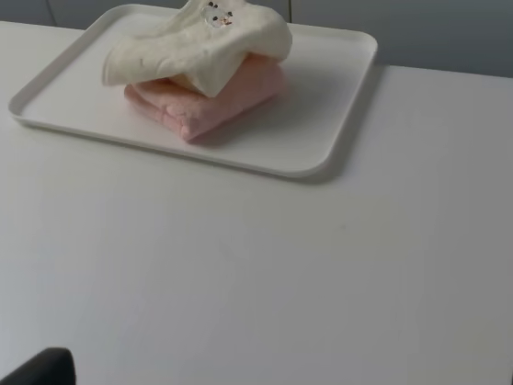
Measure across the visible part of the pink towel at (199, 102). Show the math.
True span ~ 15.1 cm
Opposite edges: (148, 115), (284, 83)
Span in the image = sqrt((284 - 148)**2 + (115 - 83)**2) = 140 px
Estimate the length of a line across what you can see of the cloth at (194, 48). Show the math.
True span ~ 17.6 cm
Opposite edges: (113, 48), (290, 48)
Span in the image = 290 - 113 = 177 px
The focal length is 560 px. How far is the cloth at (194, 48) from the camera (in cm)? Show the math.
Depth = focal length * true span / span in the image = 560 * 17.6 / 177 = 55.7 cm
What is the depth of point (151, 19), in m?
0.748
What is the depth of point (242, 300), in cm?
44.2
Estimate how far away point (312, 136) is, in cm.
57.0
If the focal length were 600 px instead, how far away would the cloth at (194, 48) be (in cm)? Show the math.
Depth = focal length * true span / span in the image = 600 * 17.6 / 177 = 59.7 cm
